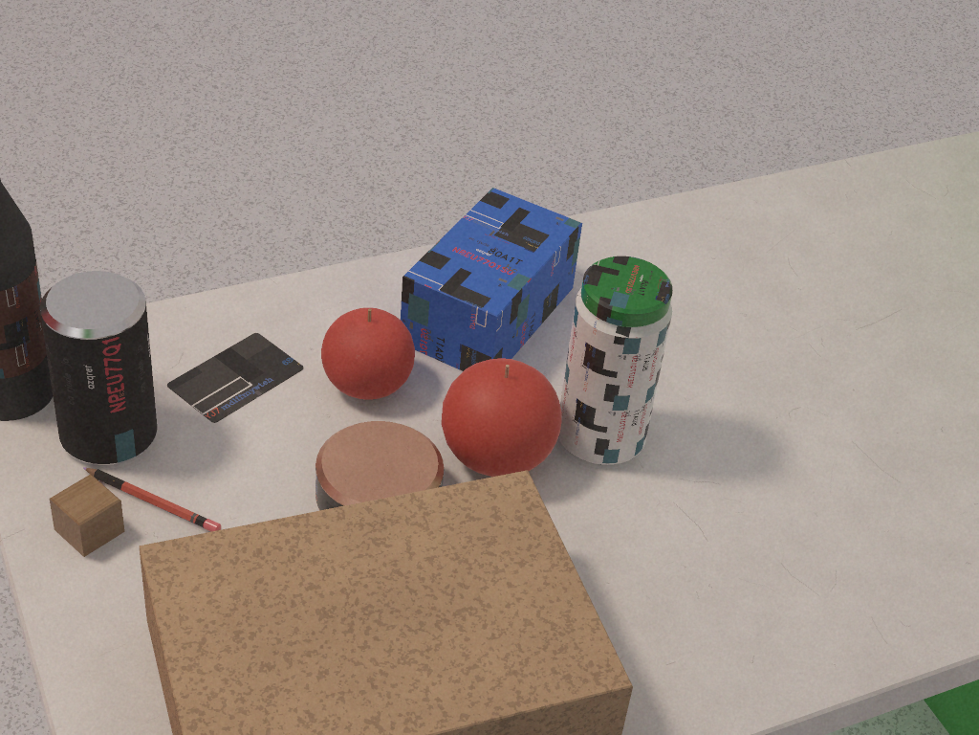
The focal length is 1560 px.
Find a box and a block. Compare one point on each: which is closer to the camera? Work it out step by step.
Box: at (489, 280), depth ≈ 113.2 cm
Block: at (87, 515), depth ≈ 98.1 cm
Compare the depths: 98.1 < 113.2
Answer: block
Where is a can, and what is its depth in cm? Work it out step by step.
Location: (99, 367)
Opposite edges: (88, 272), (115, 463)
Size in the image = √((115 - 88)² + (463 - 272)²) = 193 px
True size ≈ 13.2 cm
Distance = focal length · true size / size in the image = 1560 · 13.2 / 193 = 106.7 cm
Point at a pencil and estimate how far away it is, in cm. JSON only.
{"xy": [155, 500], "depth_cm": 102.9}
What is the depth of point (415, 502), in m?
0.958
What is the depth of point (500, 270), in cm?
114.2
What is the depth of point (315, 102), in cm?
266.6
